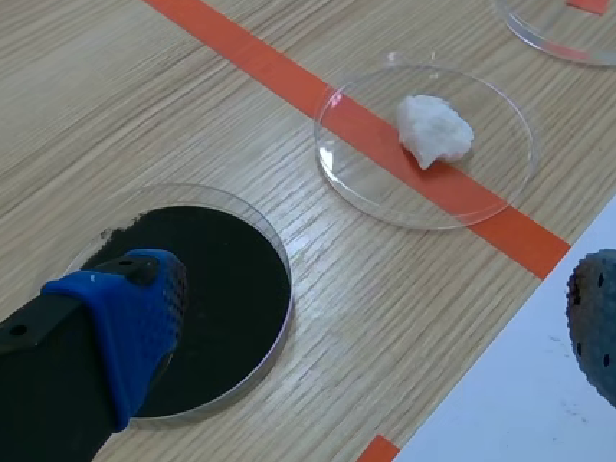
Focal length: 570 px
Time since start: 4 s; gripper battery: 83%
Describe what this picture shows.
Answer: A gripper with blue-covered fingertips is over a wood-grain table holding a round clear dish of black material, another clear dish with a white lump in it, part of a third dish, strips of orange tape and a white sheet.
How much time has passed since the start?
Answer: 4 s
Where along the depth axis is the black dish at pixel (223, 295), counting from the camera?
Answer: The camera is 7.6 inches from the black dish at pixel (223, 295).
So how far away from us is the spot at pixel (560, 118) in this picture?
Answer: Depth: 9.5 inches.
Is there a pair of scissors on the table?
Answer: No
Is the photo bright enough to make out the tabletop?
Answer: Yes, it's well lit
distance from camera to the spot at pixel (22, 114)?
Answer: 9.9 inches, roughly.
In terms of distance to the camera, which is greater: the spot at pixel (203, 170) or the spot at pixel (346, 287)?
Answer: the spot at pixel (203, 170)
